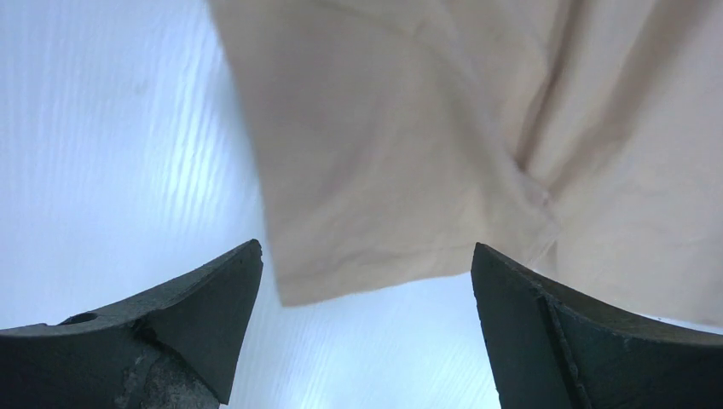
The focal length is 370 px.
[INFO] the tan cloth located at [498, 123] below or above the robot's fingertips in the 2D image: above
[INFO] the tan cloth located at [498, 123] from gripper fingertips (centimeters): 13.7
